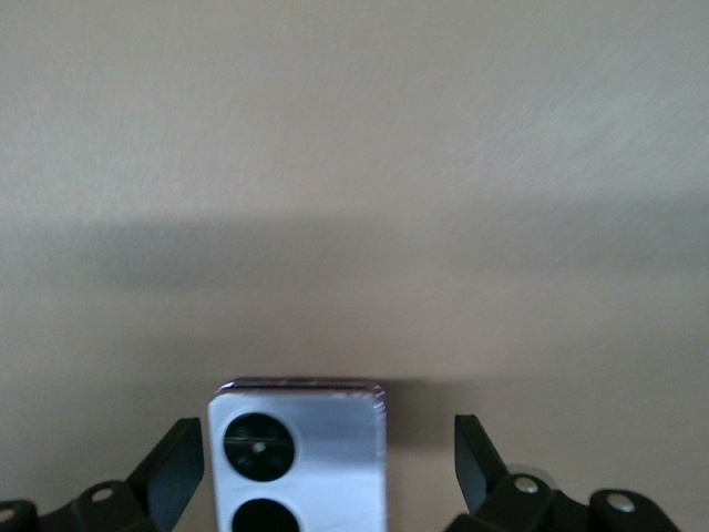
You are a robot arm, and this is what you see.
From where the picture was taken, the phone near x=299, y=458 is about 170 millimeters away.
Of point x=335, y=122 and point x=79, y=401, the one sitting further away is point x=79, y=401.
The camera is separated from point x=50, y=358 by 192 millimeters.
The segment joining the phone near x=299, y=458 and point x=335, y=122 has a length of 133 millimeters.
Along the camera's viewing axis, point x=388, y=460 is 185 millimeters out.
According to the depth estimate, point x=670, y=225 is 162 millimeters from the camera.
